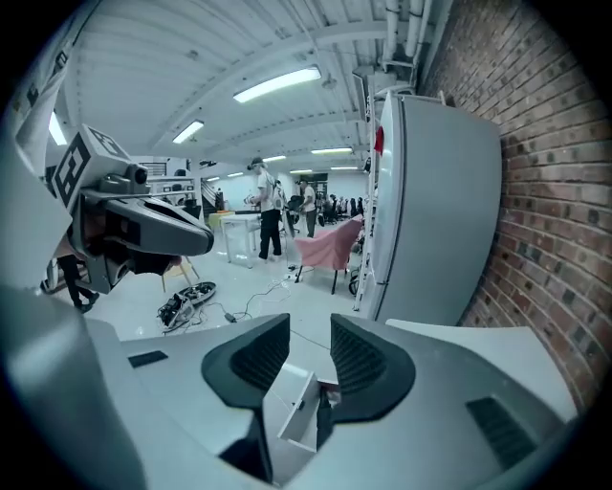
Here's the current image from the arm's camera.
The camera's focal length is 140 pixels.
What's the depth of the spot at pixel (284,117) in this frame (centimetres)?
~250.0 centimetres
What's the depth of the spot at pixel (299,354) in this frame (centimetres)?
~89.2 centimetres
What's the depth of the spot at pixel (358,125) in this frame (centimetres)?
~262.8 centimetres
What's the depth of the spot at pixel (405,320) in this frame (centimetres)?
~61.6 centimetres
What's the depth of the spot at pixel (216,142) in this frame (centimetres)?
~319.1 centimetres
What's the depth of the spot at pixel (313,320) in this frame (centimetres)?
~122.4 centimetres
